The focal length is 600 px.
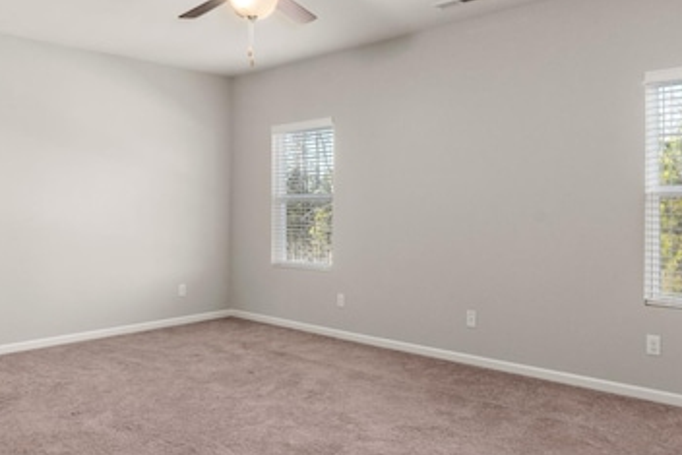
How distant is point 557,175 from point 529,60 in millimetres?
858

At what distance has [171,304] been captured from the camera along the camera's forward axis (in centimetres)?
613

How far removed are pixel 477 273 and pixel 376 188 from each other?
3.94 ft

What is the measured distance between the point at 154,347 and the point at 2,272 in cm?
140

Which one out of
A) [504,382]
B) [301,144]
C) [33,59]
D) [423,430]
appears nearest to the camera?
[423,430]

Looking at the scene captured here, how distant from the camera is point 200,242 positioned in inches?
251

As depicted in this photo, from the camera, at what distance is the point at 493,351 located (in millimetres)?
4565

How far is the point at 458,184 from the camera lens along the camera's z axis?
4732mm

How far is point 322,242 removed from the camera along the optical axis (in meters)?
5.82

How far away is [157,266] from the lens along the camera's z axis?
6.00m

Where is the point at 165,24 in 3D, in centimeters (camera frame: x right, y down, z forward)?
(-139, -162, 463)

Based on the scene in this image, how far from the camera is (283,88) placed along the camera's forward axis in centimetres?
606

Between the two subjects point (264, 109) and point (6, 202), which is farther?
point (264, 109)

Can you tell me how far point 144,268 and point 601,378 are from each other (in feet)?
13.7

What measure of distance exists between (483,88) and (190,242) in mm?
3415

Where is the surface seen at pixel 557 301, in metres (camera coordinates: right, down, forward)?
(1.50, 0.51, 4.21)

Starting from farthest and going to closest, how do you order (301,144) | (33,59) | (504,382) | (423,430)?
1. (301,144)
2. (33,59)
3. (504,382)
4. (423,430)

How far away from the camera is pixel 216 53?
218 inches

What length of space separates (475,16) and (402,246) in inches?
76.5

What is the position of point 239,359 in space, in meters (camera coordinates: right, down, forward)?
(-0.82, 1.05, 4.82)

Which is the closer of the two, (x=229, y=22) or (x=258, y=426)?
(x=258, y=426)

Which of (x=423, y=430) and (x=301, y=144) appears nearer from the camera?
(x=423, y=430)

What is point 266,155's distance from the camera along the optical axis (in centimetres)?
626
